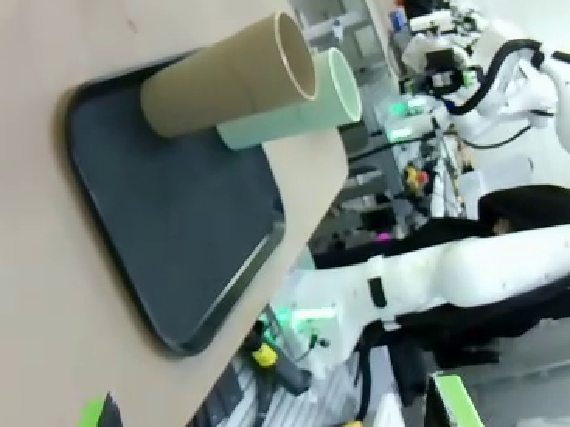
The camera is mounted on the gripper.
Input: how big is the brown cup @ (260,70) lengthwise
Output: Approximately 16.9 cm
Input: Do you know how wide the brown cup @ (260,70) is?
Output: Approximately 7.1 cm
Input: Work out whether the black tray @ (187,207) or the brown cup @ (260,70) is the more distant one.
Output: The black tray
